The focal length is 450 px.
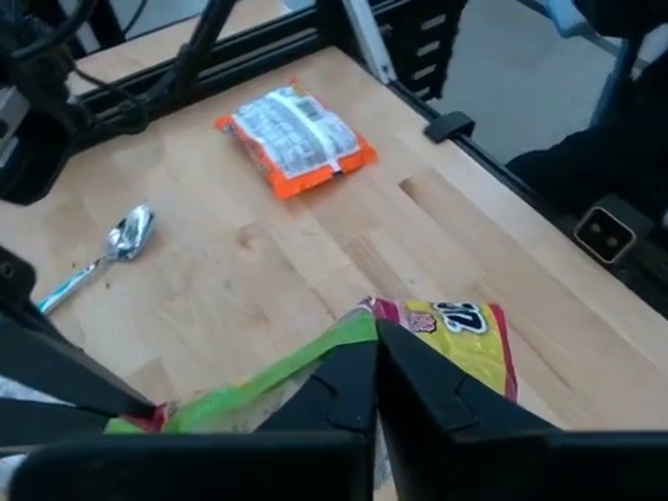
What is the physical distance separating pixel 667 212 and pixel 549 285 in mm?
355

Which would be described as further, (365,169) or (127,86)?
(127,86)

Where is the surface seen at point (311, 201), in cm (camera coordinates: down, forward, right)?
(-5.1, 46.3, -2.4)

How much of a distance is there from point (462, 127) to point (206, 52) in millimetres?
310

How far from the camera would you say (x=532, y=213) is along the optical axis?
44.9 centimetres

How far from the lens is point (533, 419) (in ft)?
0.20

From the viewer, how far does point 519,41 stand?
202.5 centimetres

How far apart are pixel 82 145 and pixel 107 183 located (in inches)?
2.67

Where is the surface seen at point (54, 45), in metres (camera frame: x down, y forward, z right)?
(-0.071, 0.154, -0.097)

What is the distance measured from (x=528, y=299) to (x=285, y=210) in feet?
0.79

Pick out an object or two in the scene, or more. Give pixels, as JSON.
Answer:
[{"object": "packet", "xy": [437, 334]}]

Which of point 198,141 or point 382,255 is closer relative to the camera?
point 382,255

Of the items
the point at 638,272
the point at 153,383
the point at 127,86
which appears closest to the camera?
the point at 153,383

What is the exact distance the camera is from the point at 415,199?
462 millimetres

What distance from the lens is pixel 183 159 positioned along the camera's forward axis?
19.68 inches

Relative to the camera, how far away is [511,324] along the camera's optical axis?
38.3 centimetres

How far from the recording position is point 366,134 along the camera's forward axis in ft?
1.70

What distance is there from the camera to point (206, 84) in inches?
21.63
